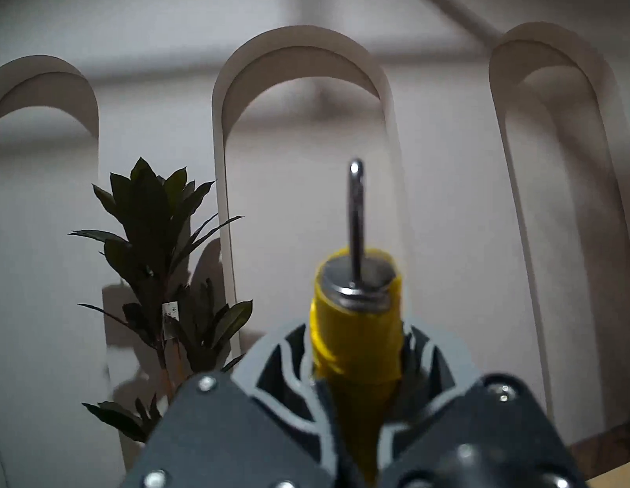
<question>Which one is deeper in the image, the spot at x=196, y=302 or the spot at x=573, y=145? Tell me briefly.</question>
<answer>The more distant is the spot at x=573, y=145.</answer>
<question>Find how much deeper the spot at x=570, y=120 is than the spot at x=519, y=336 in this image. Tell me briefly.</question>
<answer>Around 0.28 m deeper.</answer>
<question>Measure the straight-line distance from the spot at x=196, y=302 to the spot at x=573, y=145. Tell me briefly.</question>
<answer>I'd say 2.04 m.</answer>
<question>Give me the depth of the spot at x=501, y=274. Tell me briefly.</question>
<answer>Somewhere near 1.60 m.</answer>
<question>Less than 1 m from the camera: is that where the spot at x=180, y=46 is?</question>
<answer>Nope</answer>
